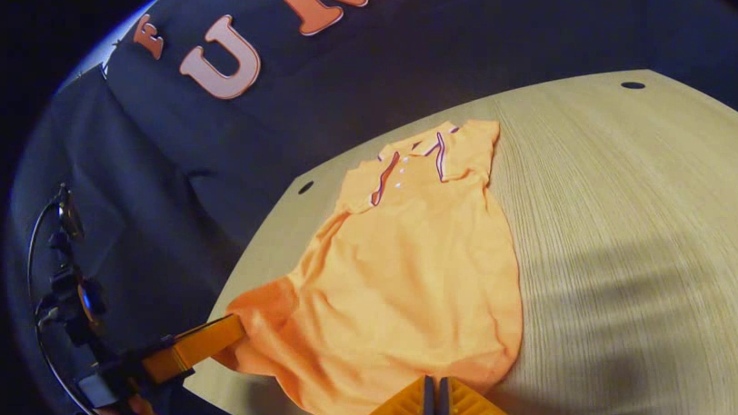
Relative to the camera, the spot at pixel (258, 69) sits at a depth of 650 mm.
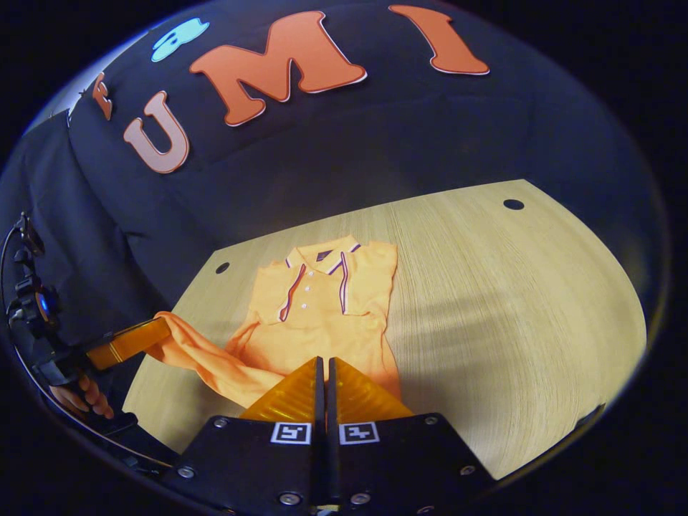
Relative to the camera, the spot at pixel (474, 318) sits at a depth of 266 mm.
